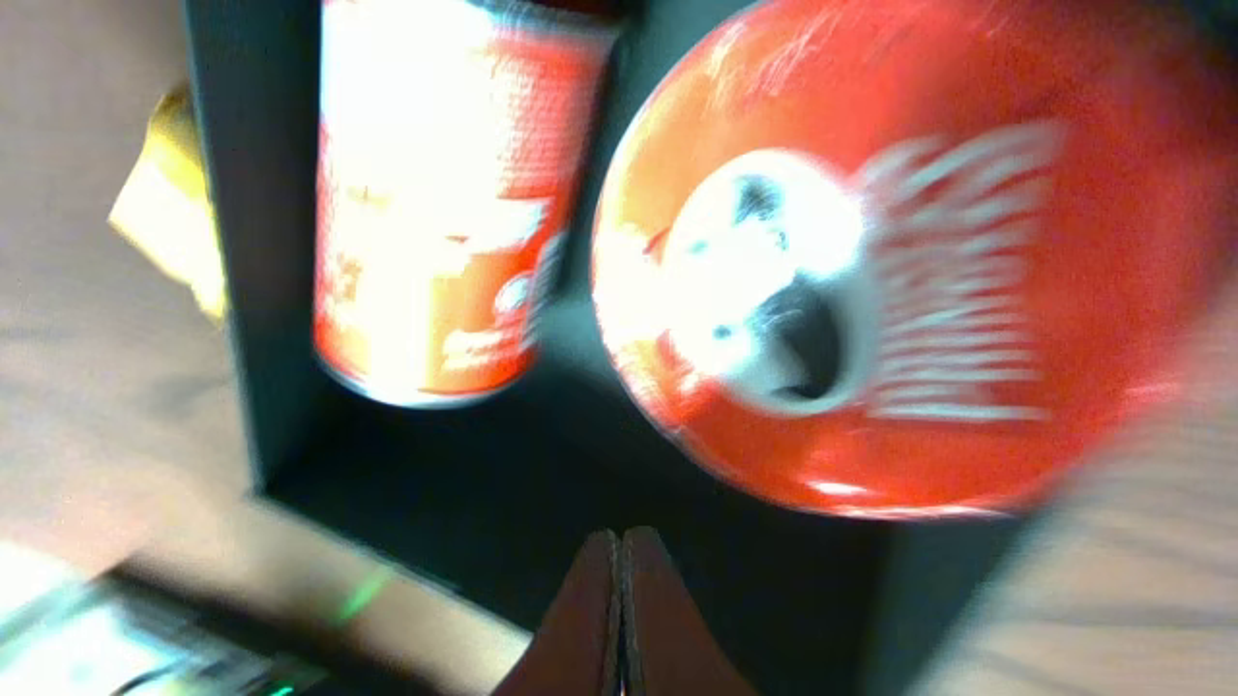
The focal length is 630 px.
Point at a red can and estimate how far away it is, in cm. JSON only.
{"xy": [461, 78], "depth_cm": 12.8}
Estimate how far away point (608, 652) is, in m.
0.063
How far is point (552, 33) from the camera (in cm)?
12.9
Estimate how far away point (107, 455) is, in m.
0.410
